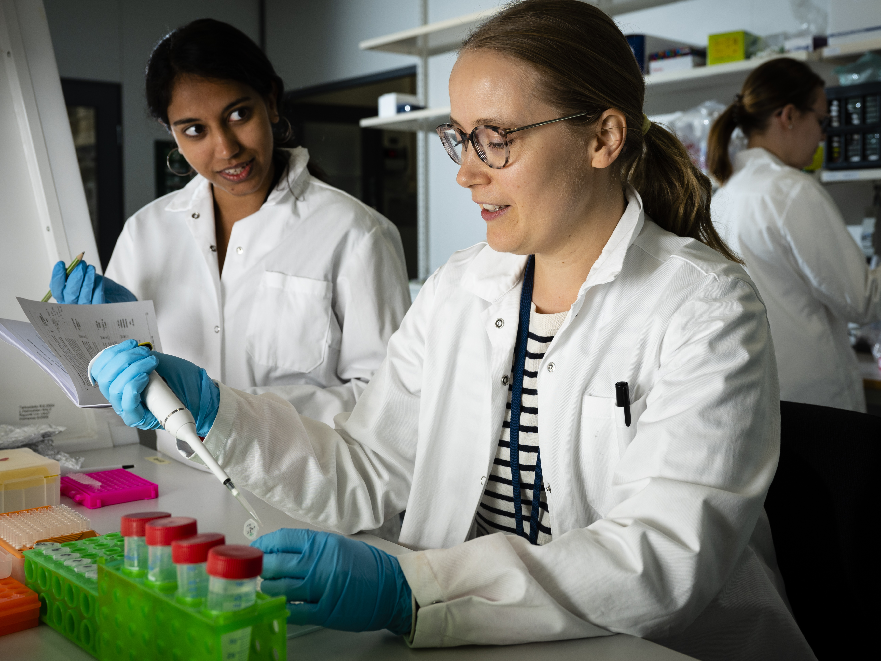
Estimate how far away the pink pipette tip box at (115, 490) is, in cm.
129.8
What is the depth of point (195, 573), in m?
0.69
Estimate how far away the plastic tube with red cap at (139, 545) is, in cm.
76.1
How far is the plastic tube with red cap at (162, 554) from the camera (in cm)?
72.6
